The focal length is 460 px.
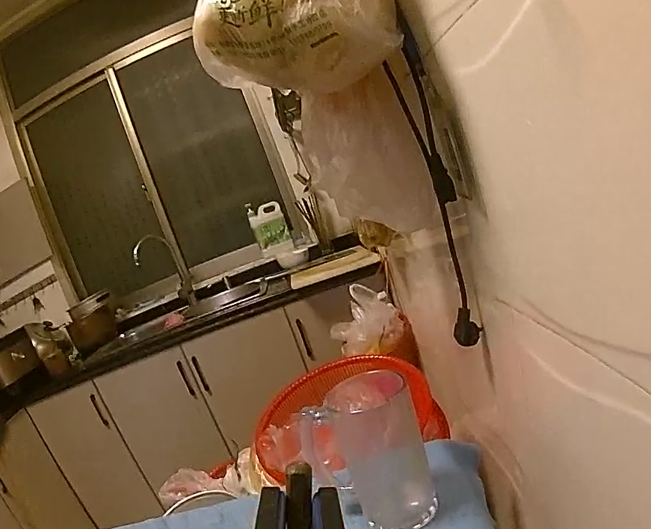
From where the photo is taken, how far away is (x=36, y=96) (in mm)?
1855

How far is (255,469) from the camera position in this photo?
2.549 ft

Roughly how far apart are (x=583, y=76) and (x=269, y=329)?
128.2 centimetres

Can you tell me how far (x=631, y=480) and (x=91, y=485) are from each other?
5.926ft

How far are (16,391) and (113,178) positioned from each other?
3.409 feet

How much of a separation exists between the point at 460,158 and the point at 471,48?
0.146 m

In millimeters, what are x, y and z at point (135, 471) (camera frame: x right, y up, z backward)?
(-711, -746, -1476)

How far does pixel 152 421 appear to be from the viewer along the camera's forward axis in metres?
1.452

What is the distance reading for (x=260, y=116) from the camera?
6.291 feet

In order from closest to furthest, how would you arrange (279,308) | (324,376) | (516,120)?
(516,120)
(324,376)
(279,308)

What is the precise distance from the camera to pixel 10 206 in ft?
5.979

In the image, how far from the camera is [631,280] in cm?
24.8

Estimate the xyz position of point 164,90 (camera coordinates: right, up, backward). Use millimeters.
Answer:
(-702, 840, -1929)

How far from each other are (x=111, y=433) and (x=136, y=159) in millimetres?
1208

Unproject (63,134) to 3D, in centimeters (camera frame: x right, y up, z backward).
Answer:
(-121.2, 69.7, -189.8)

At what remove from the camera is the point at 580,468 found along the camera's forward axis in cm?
36.3

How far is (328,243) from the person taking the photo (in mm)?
1897

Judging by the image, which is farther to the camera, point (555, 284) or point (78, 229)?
point (78, 229)

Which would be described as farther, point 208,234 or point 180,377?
point 208,234

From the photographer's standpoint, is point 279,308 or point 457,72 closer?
point 457,72

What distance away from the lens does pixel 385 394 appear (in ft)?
1.247

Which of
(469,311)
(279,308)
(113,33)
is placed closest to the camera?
(469,311)

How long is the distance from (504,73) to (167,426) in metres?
1.502
